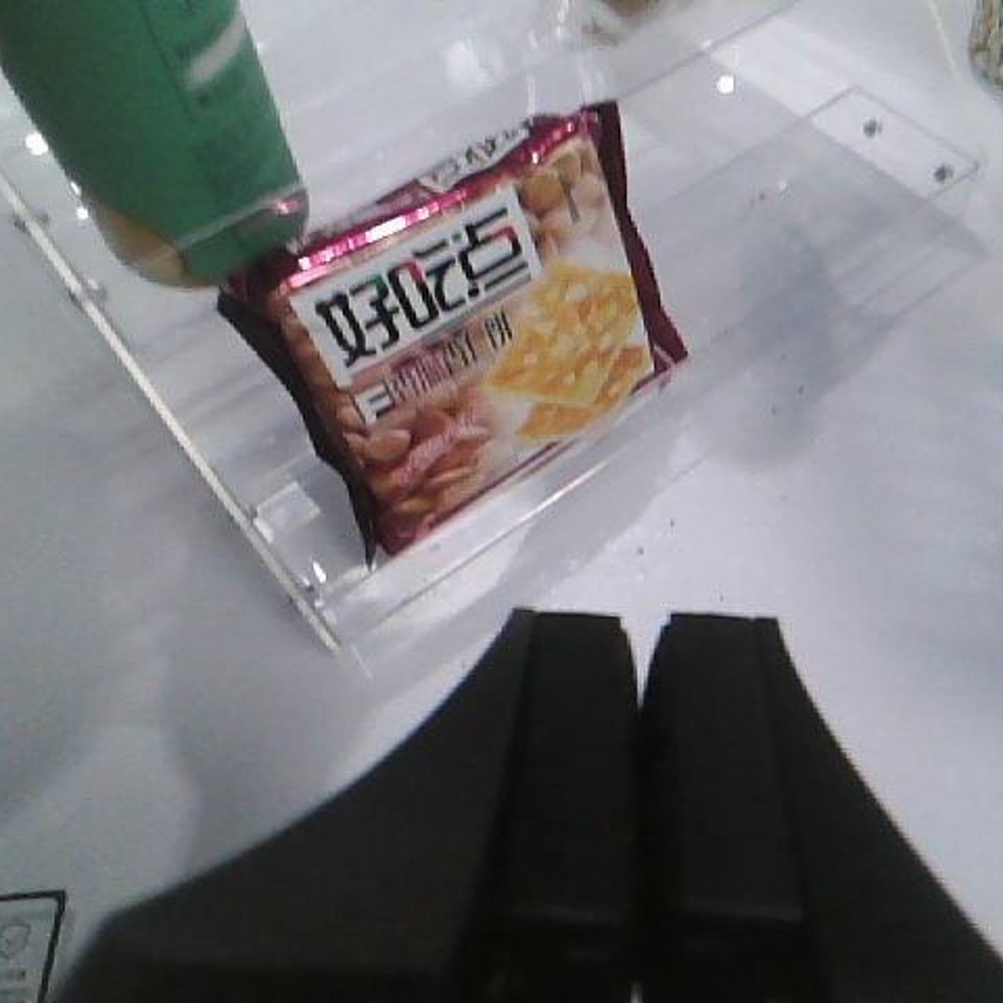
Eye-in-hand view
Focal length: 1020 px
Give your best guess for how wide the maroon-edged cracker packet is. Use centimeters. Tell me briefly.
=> The maroon-edged cracker packet: about 13.4 cm.
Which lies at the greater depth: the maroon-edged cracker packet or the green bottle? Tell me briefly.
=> That's the maroon-edged cracker packet.
